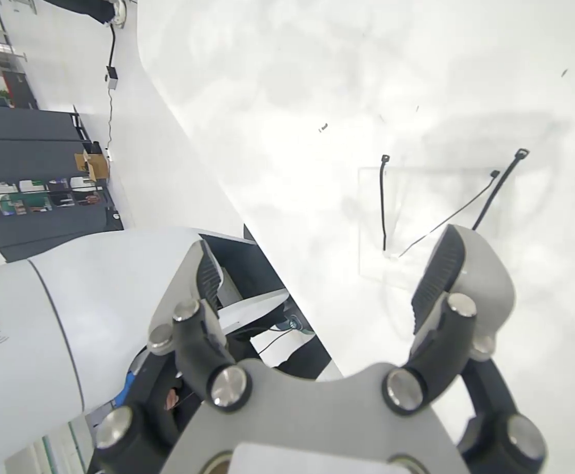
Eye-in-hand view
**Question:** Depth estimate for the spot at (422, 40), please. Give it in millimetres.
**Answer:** 142 millimetres

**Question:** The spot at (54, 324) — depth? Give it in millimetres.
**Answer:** 301 millimetres

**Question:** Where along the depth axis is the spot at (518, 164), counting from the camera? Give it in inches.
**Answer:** 4.9 inches

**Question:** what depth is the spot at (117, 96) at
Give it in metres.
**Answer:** 2.902 metres

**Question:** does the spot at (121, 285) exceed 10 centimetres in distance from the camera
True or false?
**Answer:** true

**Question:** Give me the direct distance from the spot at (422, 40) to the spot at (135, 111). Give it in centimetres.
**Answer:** 329.8 centimetres

